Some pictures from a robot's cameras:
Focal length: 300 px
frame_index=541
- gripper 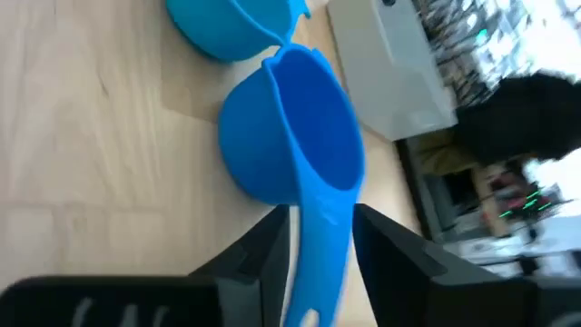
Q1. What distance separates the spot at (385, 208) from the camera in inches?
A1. 10.8

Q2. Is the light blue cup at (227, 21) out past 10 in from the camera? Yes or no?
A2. No.

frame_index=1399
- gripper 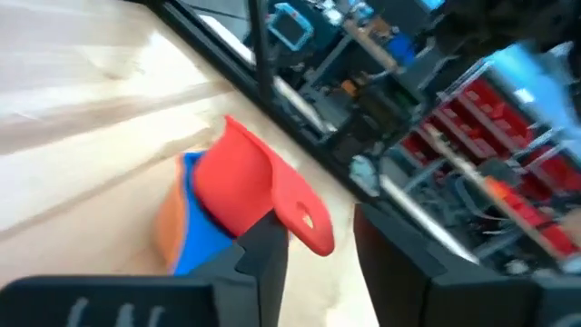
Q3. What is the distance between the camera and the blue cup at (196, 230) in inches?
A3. 5.8

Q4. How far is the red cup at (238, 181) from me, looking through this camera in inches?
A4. 5.5

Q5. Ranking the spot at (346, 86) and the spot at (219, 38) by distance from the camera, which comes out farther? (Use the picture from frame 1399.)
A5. spot at (346, 86)

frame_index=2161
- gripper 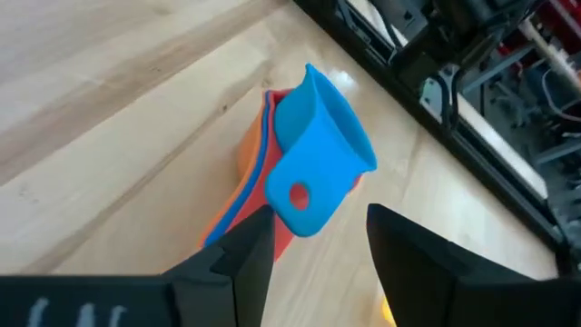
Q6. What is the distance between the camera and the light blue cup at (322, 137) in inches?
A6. 4.7

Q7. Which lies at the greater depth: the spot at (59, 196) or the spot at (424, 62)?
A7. spot at (424, 62)

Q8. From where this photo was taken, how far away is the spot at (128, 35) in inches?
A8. 8.6

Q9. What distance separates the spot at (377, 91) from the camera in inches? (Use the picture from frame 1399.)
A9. 14.7

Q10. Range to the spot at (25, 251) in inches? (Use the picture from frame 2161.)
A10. 5.4

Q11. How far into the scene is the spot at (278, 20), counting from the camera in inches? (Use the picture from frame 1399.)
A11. 89.6

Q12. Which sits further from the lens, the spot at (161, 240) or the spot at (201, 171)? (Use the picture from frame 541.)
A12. spot at (201, 171)

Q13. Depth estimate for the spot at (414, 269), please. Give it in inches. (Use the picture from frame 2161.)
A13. 2.8

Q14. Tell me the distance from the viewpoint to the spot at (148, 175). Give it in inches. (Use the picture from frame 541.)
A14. 3.8

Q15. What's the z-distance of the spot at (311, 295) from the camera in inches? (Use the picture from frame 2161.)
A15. 8.0

